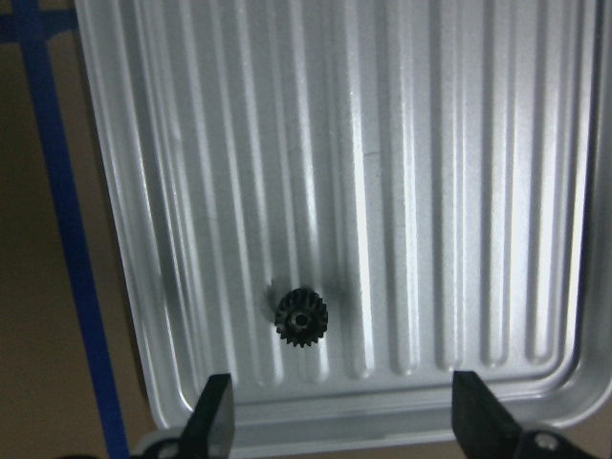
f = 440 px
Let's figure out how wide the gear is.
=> 22 millimetres
